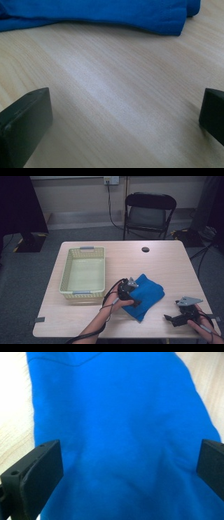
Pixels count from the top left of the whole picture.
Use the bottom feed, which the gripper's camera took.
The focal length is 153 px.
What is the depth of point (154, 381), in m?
0.142
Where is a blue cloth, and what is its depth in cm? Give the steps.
Position in the image: (123, 432)
Edges: (34, 436), (218, 436)
Size in pixels = 218 - 34 = 184 px
True size ≈ 13.6 cm
Distance = focal length · true size / size in pixels = 153 · 13.6 / 184 = 11.3 cm
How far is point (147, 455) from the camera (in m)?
0.104
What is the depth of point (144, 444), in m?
0.108
